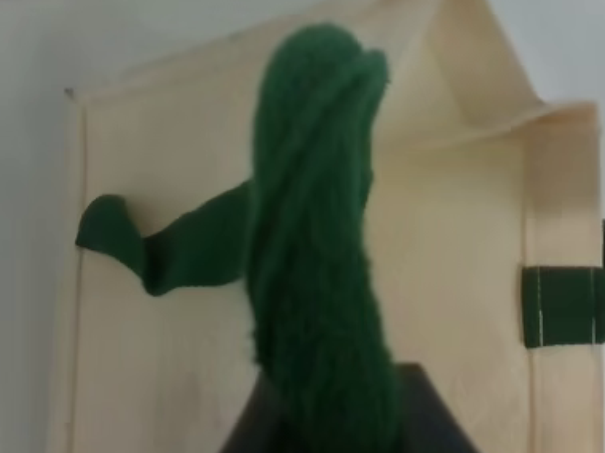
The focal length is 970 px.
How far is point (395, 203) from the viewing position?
490mm

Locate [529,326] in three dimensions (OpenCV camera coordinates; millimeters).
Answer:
(115, 51, 493)

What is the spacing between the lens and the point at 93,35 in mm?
518

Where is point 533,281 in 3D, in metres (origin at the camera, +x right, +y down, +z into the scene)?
(0.119, 0.028, 0.497)

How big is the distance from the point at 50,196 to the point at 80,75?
0.067 metres

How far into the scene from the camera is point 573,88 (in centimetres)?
54.6

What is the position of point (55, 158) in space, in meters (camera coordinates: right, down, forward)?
(-0.127, -0.035, 0.501)

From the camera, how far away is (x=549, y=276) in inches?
19.61

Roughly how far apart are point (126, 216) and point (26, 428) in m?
0.111

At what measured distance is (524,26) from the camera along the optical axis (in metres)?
0.551

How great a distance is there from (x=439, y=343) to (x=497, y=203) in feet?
0.263

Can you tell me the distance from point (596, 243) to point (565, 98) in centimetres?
9.0

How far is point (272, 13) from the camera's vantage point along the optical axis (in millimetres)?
534

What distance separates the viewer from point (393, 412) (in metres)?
0.103

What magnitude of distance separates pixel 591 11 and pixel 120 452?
1.166 feet

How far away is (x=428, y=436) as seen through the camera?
10.0cm

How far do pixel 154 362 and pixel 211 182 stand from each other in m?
0.092

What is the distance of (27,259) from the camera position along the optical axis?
488mm
